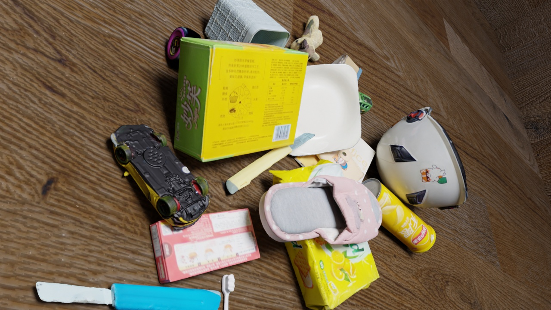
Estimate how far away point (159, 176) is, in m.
0.48
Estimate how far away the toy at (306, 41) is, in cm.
89.0
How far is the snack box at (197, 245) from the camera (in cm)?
53.4
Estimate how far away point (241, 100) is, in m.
0.56
